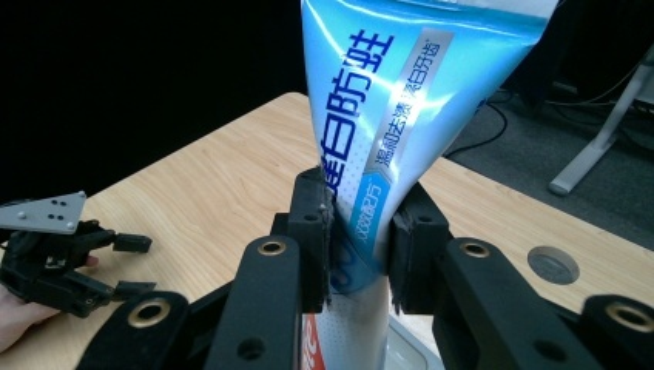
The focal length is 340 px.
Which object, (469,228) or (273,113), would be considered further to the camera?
(273,113)

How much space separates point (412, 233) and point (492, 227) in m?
0.38

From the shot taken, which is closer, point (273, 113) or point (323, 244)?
point (323, 244)

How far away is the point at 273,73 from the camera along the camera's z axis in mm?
1029

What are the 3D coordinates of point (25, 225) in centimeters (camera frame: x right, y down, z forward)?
(-25.6, 3.5, 28.3)

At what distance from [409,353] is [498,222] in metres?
0.26

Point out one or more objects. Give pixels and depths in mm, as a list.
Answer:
- glossy plastic toothpaste tube (386, 116): 79 mm

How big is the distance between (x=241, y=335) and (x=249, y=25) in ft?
3.17

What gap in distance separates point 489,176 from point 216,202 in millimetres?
1209

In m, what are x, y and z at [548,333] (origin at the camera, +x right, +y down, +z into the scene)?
(0.034, 0.023, 0.050)

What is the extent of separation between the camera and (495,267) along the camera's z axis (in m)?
0.07

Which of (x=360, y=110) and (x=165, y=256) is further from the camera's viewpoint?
(x=165, y=256)

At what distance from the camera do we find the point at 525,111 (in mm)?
1652

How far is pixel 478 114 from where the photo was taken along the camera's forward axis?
167.1 centimetres

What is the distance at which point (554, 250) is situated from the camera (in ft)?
1.24

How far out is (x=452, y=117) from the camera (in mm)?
76

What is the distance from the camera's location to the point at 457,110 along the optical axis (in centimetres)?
7.5

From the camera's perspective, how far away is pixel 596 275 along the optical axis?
0.35 meters
